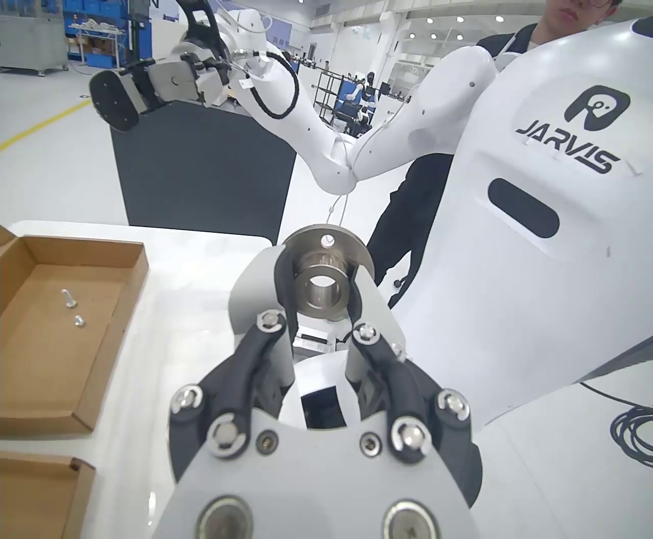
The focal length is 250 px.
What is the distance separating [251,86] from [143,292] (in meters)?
0.414

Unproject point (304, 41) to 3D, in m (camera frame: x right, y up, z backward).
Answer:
(-0.358, 5.744, -5.760)

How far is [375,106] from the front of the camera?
4885mm

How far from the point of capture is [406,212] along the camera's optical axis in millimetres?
968

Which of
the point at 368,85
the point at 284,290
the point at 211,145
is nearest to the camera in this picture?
the point at 284,290

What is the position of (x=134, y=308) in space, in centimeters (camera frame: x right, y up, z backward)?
(-34.0, -6.6, -43.8)

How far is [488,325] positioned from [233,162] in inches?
44.86

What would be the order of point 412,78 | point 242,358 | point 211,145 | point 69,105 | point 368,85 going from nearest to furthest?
1. point 242,358
2. point 211,145
3. point 69,105
4. point 368,85
5. point 412,78

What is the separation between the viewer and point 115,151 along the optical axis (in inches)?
37.06

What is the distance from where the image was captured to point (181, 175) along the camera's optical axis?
106.5cm

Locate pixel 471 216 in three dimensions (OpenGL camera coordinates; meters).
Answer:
(0.152, 0.056, -0.238)

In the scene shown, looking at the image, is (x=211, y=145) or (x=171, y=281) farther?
(x=211, y=145)

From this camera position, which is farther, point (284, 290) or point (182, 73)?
point (182, 73)

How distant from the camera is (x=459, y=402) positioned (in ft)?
0.240

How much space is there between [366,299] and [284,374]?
4.5 centimetres

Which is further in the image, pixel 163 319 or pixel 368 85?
pixel 368 85

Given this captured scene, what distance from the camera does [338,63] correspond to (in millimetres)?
5920

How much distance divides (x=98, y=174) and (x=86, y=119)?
1490mm

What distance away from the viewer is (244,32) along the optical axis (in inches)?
12.20

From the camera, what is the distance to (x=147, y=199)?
3.616ft

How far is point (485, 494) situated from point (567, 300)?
4.701ft

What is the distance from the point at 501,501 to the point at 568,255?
150.4 centimetres

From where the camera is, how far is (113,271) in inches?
18.87
